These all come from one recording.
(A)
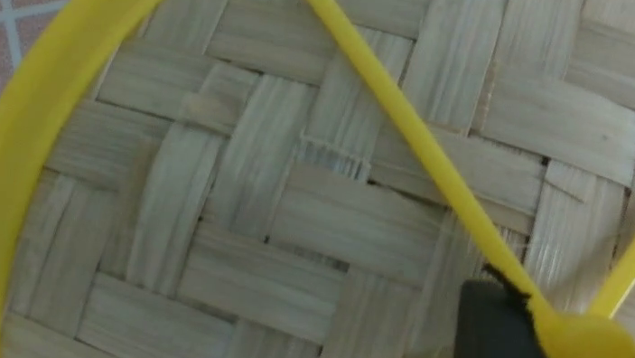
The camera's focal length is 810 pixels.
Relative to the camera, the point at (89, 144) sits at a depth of 6 in.
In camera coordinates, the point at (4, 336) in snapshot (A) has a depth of 6 in.
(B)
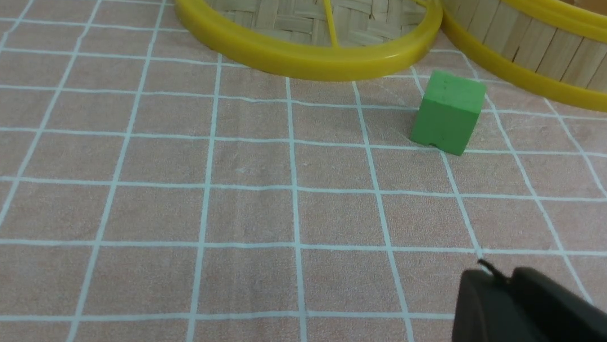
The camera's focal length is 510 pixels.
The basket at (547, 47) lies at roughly 14 in from the camera.
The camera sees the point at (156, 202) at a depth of 11 in.
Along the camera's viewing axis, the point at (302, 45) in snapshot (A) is 6 in out.
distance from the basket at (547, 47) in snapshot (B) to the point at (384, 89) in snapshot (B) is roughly 5 in
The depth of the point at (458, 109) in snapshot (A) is 6 in.
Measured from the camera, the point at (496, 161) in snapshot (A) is 6 in away.
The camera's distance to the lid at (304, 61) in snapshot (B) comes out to 14 in.
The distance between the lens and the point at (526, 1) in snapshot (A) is 7 in.
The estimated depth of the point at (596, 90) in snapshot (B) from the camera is 14 in.
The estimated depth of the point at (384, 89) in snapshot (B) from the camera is 14 in.
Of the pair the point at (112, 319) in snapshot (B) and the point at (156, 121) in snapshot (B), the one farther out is the point at (156, 121) in snapshot (B).
